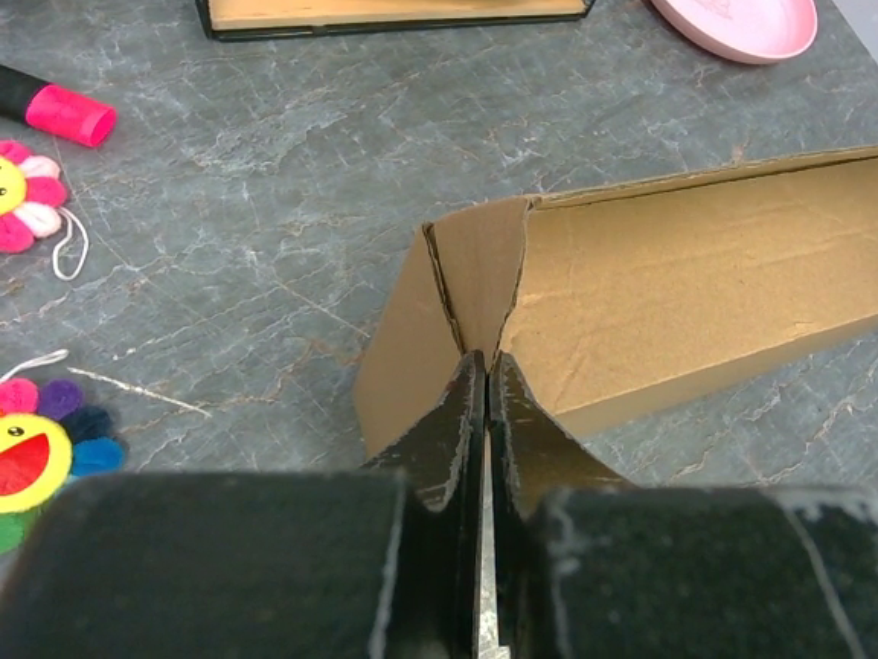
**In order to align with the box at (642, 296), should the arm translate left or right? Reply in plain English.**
Compared with the jaws, the box at (642, 296) is off to the right.

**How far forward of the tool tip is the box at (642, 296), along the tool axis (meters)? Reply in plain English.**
Measured along the approach axis, the fingertips are short of the box at (642, 296) by 0.032 meters.

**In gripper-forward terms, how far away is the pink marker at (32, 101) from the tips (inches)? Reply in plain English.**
Along where the gripper points, the separation between its tips and the pink marker at (32, 101) is 7.7 inches.

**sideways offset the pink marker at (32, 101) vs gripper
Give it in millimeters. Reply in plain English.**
The lateral offset of the pink marker at (32, 101) from the gripper fingertips is 240 millimeters to the left.

